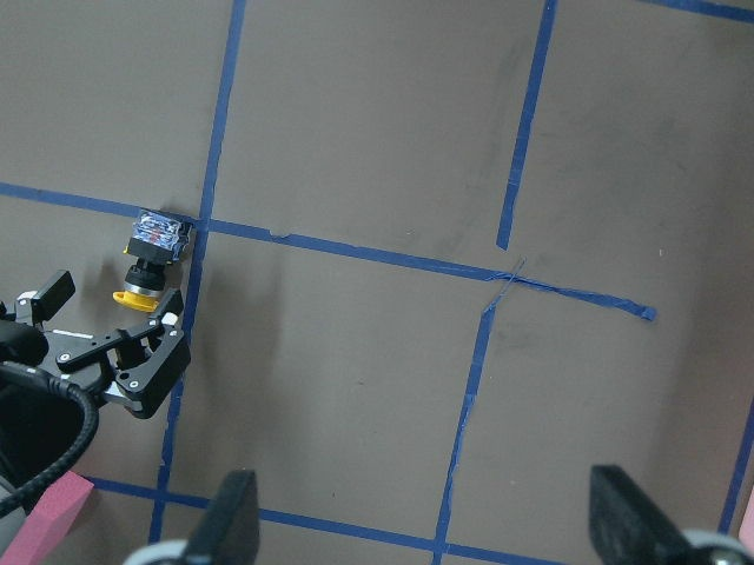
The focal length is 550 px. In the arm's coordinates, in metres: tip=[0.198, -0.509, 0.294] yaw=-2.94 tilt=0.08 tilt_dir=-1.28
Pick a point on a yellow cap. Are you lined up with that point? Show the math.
Yellow cap: at (143, 303)
Where the gripper would land: (399, 344)
Offset right in the picture ≈ -0.198 m
Offset up in the picture ≈ 0.040 m
Picture right, in the arm's axes = (cos(yaw), sin(yaw)) = (cos(-2.94), sin(-2.94)) = (-0.980, -0.200)
Picture up, in the arm's axes = (-sin(yaw), cos(yaw)) = (0.200, -0.980)
Move = offset right · picture right + offset up · picture up = -0.198 · (-0.980, -0.200) + 0.040 · (0.200, -0.980) = (0.202, 0.000) m
Target = tip + move = (0.198, -0.509) + (0.202, 0.000) = (0.400, -0.509) m
Distance to move = √(0.202² + 0.000²) = 0.202 m
Lined up (within 0.02 m)? 0.202 ≥ 0.02, so no
